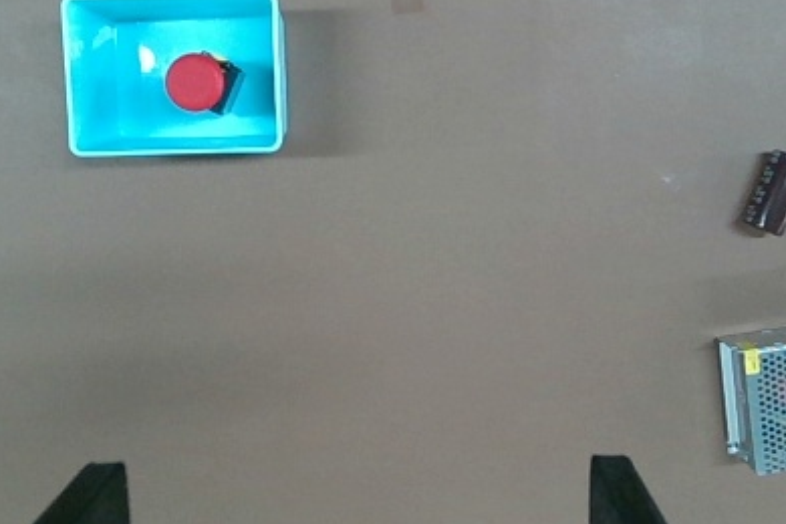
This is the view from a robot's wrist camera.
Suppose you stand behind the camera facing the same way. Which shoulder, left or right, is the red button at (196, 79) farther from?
Right.

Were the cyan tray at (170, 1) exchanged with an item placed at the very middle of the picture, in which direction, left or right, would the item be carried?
Left.

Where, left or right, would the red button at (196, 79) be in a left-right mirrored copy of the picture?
Right.

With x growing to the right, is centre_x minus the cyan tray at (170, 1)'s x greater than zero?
Yes.

